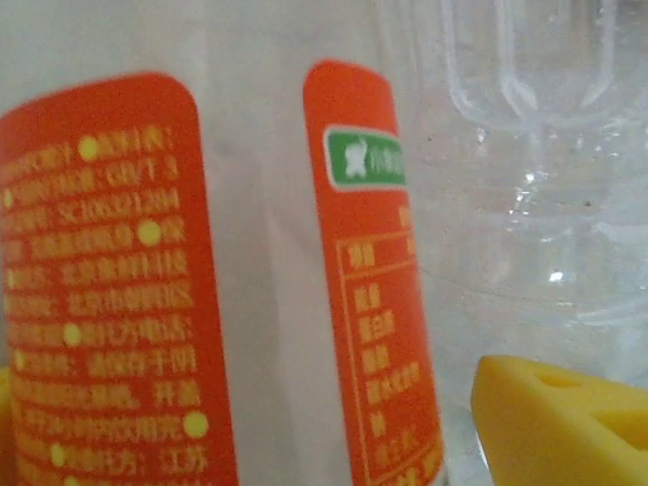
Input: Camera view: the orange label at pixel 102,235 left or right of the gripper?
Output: left
